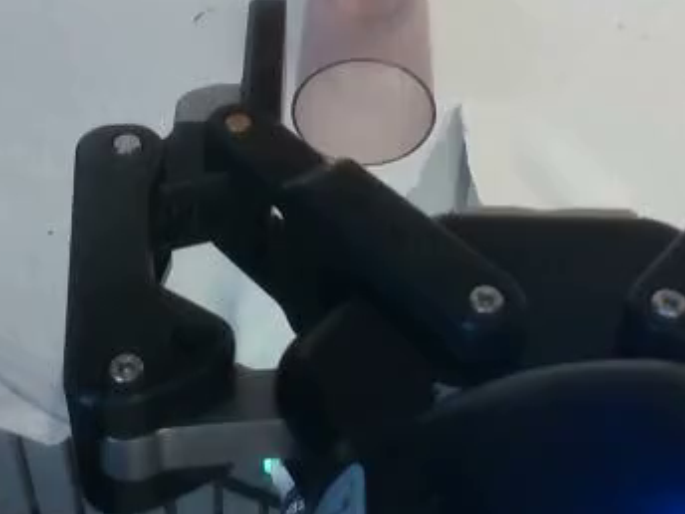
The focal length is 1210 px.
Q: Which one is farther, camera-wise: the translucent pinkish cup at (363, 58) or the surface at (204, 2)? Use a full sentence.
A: Between the translucent pinkish cup at (363, 58) and the surface at (204, 2), the one lying at greater depth is the surface at (204, 2).
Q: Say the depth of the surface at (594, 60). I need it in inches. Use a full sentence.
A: The distance between the lens and the surface at (594, 60) is 26.2 in.
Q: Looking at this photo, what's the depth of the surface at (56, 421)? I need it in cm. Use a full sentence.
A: The surface at (56, 421) sits 96.8 cm from the camera.
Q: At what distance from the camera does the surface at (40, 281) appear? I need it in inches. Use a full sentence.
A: The depth of the surface at (40, 281) is 32.9 in.
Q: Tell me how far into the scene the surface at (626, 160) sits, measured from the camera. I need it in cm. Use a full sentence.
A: The surface at (626, 160) has a depth from the camera of 72.3 cm.
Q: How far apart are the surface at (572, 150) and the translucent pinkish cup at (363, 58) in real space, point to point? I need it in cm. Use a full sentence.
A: As the crow flies, the surface at (572, 150) to the translucent pinkish cup at (363, 58) is 20.3 cm.
